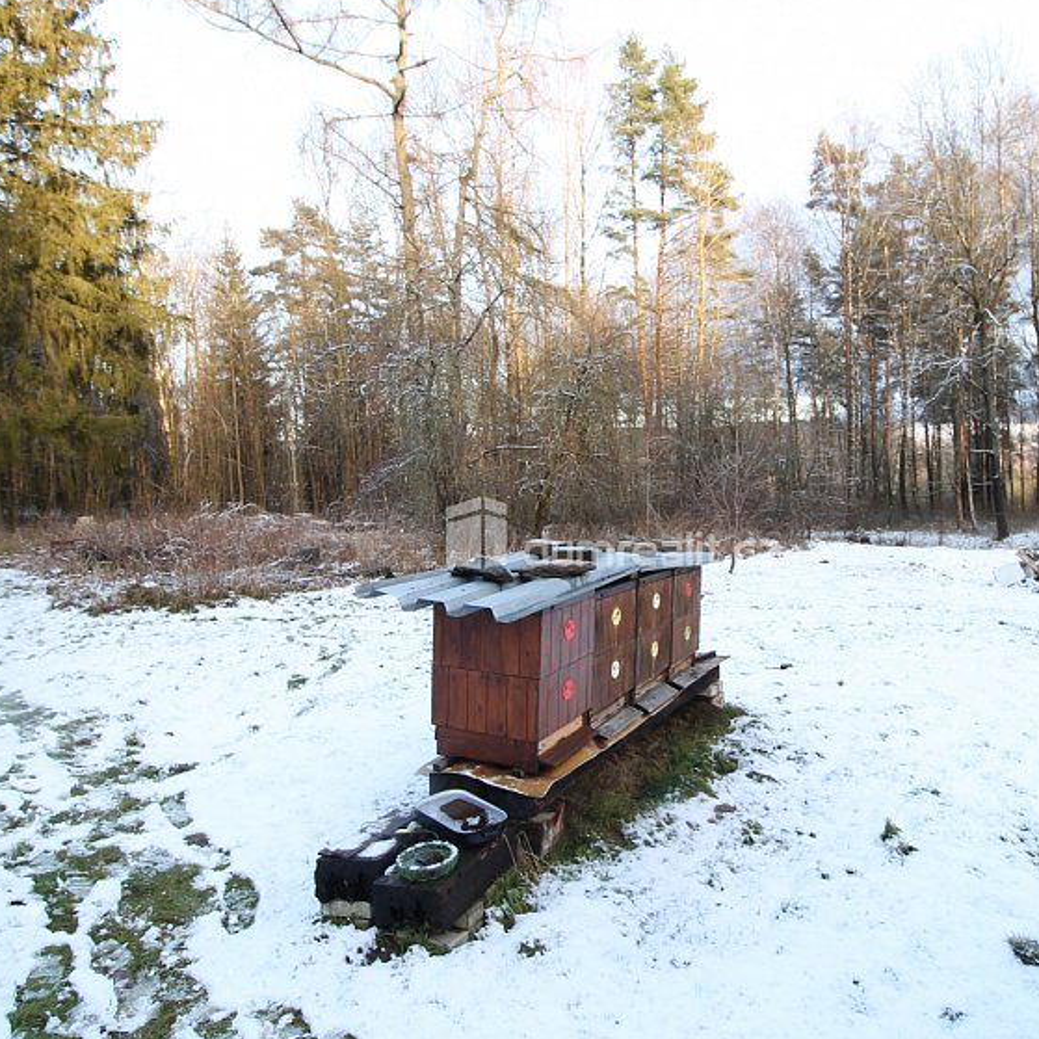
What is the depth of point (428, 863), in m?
2.672
